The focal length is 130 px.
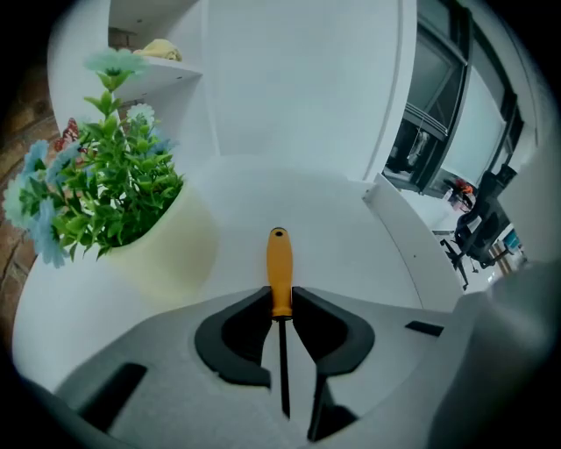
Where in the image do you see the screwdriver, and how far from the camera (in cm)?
(279, 262), 12.2 cm

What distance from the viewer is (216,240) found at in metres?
0.168

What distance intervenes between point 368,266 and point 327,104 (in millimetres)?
666

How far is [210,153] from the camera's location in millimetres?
364

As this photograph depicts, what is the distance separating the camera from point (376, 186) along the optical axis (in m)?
0.403

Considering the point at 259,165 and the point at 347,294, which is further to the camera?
the point at 259,165

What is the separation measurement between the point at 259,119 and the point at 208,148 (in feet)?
1.077

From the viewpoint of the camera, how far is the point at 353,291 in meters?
0.237

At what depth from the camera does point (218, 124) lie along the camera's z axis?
21.13 inches

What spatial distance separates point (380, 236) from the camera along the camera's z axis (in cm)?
34.0

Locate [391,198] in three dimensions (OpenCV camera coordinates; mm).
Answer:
(350, -74, 340)

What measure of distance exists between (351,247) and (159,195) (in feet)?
1.223

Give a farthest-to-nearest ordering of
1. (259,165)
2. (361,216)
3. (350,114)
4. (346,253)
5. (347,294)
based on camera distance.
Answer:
(350,114), (361,216), (259,165), (346,253), (347,294)

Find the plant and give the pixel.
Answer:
(105, 197)

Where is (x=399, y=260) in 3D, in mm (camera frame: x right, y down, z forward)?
(326, 105, 281)

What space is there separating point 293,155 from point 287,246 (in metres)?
0.644

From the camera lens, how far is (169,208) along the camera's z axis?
0.090 metres

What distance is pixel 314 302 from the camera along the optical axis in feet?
0.247

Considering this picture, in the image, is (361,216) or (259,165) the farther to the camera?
(361,216)
